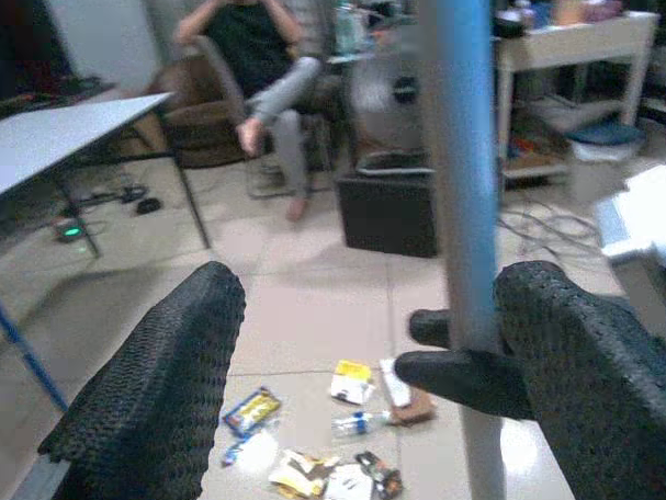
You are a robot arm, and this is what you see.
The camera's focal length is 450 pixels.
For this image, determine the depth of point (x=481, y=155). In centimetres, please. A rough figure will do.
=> 14 centimetres
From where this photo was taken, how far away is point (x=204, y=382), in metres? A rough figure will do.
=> 0.07 metres
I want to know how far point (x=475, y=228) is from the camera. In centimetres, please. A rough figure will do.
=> 15 centimetres
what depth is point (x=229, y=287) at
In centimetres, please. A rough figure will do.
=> 9 centimetres
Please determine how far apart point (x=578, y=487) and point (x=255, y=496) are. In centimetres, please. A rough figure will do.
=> 106 centimetres
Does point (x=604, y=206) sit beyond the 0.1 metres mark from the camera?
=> Yes
